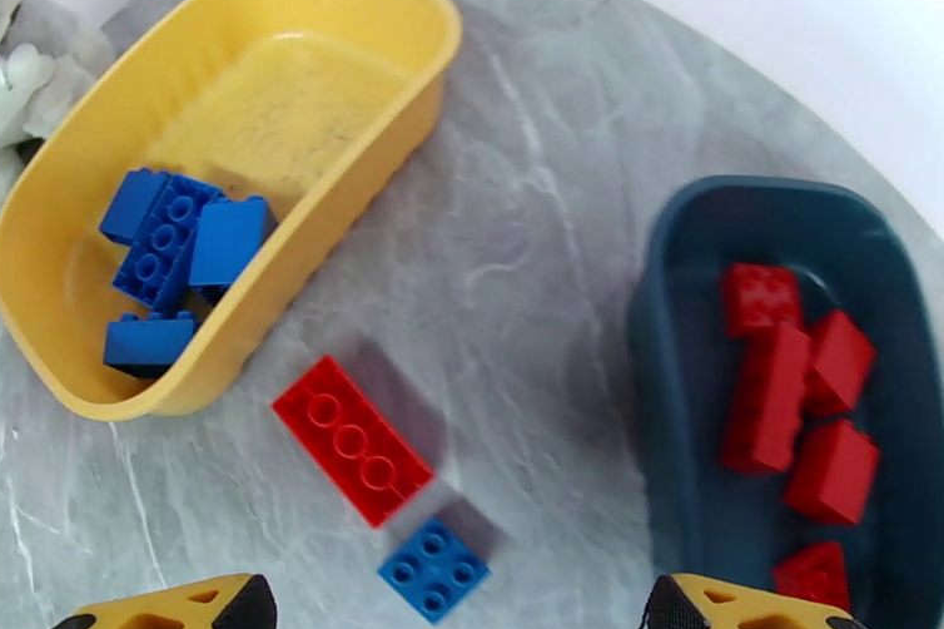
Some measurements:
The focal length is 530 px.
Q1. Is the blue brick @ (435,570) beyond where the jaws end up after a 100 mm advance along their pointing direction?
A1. No.

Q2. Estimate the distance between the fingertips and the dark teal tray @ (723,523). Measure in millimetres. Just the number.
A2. 171

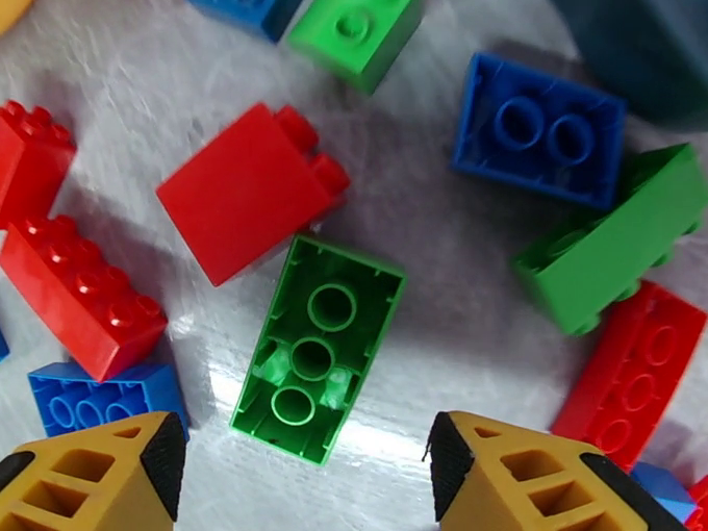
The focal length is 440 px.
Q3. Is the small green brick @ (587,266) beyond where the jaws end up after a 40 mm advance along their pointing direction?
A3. No.

